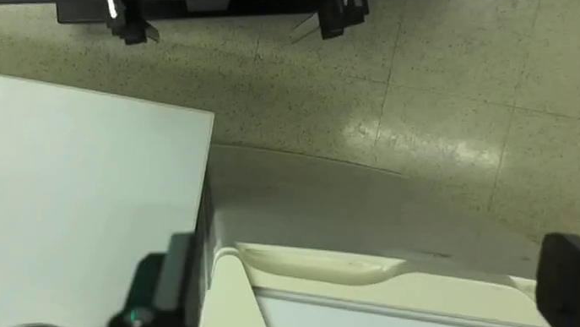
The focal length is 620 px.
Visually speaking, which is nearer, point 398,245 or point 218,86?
point 398,245

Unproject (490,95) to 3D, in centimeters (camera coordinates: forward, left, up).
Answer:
(153.1, -48.1, 16.3)

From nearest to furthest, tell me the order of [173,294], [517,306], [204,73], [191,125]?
1. [173,294]
2. [517,306]
3. [191,125]
4. [204,73]

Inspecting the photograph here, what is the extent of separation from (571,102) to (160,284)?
1607 mm

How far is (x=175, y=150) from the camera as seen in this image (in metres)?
0.671

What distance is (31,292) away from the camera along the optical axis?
26.39 inches

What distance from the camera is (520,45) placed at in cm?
152.6

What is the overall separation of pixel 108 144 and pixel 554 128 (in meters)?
1.235

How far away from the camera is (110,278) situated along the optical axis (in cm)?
67.8

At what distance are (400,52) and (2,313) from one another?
1092 millimetres

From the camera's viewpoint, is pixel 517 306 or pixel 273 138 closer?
pixel 517 306

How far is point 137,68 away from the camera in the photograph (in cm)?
141.1

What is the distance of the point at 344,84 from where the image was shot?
1.482 metres

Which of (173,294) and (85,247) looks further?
(85,247)

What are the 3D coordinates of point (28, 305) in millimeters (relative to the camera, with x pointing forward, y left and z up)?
(672, 293, -159)

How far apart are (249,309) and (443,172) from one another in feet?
3.550

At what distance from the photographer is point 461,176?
1546 mm

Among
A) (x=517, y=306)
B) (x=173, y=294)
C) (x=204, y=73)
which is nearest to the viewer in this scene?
(x=173, y=294)

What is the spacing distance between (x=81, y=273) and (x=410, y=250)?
1.178ft

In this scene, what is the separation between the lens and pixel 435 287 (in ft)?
1.927

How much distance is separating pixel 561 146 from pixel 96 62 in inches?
44.72

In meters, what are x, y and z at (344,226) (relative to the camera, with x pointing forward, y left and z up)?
(0.690, -0.060, -0.070)

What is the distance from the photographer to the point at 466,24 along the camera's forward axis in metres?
1.502
